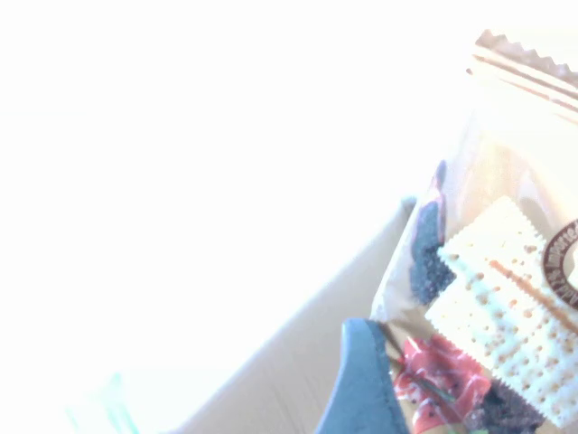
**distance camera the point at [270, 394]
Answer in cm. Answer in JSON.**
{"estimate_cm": 38.9}

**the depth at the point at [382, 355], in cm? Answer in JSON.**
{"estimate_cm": 9.4}

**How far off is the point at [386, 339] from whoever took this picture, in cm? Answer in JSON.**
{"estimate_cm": 10.1}

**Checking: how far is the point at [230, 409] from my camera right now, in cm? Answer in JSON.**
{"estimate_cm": 38.1}

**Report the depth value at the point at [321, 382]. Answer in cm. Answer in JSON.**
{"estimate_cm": 40.9}

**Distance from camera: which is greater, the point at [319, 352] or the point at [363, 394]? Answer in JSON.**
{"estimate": "point at [319, 352]"}

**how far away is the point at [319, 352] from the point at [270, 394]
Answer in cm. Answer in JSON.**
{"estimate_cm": 4.8}

